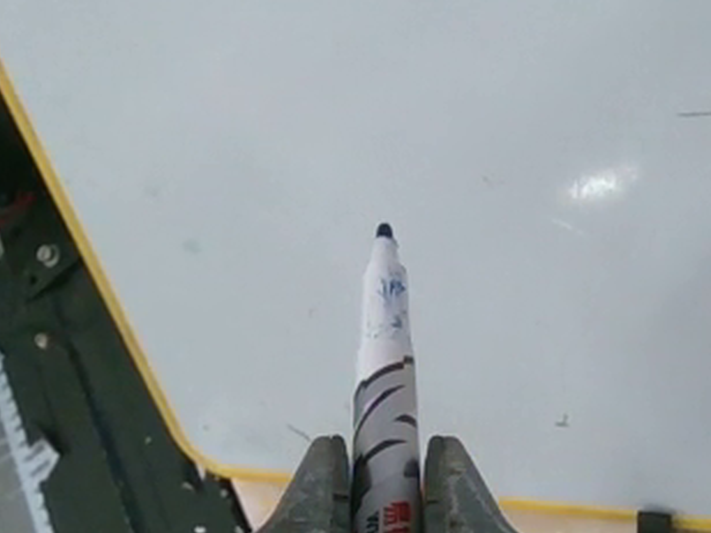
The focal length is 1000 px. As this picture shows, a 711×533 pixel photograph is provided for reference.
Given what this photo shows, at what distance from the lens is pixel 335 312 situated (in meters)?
0.405

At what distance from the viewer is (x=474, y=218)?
0.350m

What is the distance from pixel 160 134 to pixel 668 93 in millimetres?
196

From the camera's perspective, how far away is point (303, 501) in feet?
0.367

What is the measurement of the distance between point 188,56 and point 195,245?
0.282 feet

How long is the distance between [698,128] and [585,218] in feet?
0.166

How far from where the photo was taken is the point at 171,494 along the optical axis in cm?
54.8

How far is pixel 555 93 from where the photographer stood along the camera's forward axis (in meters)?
0.310

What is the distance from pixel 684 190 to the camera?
307 millimetres

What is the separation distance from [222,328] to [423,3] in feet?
0.609

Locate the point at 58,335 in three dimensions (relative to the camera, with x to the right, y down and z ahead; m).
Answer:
(-0.180, 0.043, 0.621)

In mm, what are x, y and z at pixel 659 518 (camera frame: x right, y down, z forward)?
(119, 98, 378)

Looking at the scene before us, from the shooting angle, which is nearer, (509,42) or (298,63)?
(509,42)

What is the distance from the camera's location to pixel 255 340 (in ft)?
1.433

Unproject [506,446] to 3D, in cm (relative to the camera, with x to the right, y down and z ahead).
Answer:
(6.2, 7.4, 40.2)

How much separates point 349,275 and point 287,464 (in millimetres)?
127

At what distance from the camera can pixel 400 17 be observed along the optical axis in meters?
0.321

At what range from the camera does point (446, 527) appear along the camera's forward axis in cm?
10.4

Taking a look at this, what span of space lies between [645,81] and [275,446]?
0.841 feet

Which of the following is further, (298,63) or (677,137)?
(298,63)
